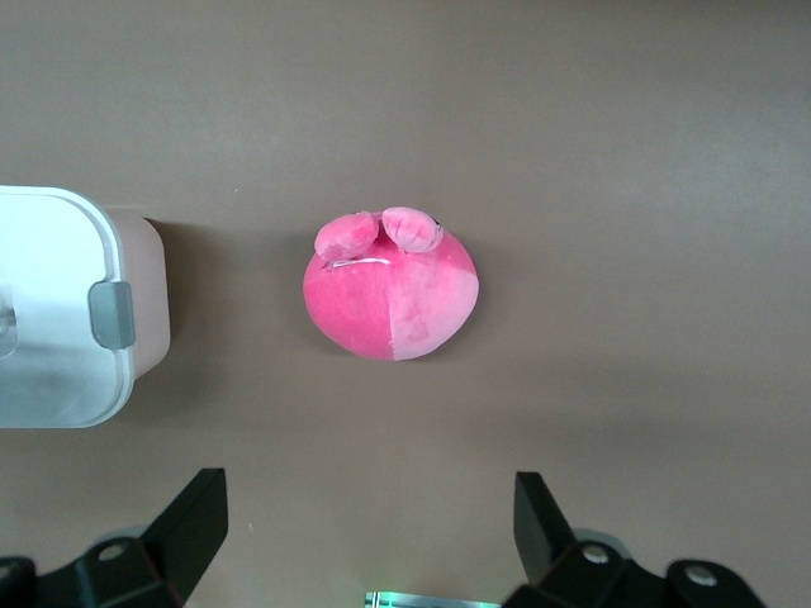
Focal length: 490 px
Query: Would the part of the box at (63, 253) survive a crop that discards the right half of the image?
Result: yes
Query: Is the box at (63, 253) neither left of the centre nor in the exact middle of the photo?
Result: no
